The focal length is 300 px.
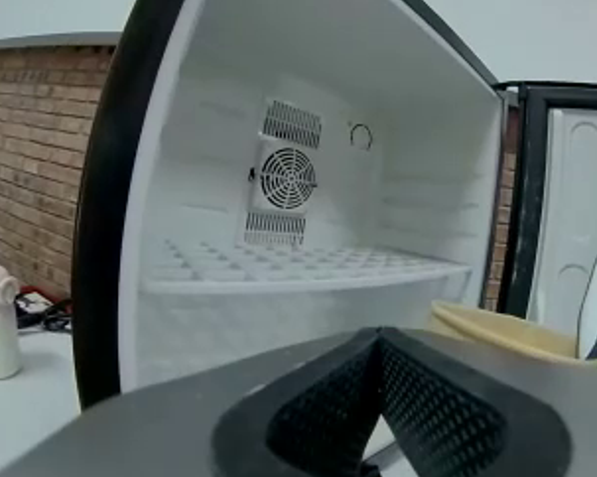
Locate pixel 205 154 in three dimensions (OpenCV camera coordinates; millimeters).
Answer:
(-110, -94, 341)

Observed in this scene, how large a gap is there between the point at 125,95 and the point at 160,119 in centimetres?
1.9

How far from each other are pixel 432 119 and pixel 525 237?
0.219m

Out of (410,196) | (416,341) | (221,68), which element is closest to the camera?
(416,341)

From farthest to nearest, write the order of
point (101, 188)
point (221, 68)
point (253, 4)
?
point (221, 68)
point (253, 4)
point (101, 188)

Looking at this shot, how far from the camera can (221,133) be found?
0.344 m

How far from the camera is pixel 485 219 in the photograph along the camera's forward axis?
324mm

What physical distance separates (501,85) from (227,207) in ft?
1.273

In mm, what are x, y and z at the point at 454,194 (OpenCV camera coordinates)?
(209, -55, 362)

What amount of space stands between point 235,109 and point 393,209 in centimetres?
28.0

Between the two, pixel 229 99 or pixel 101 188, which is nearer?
pixel 101 188

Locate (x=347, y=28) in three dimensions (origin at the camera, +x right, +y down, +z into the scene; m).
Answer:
(0.038, -0.192, 0.227)

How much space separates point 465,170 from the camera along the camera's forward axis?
34.6cm

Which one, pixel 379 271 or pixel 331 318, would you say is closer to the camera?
pixel 379 271

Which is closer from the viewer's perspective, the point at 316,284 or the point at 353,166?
the point at 316,284

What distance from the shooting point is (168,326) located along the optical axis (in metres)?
0.352

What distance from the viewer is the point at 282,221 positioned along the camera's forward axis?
409mm

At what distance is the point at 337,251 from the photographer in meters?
0.429

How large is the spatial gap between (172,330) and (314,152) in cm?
29.1

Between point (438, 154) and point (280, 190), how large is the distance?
231mm

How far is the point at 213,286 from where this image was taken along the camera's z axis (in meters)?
0.178

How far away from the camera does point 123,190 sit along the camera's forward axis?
130 millimetres

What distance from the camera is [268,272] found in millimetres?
225
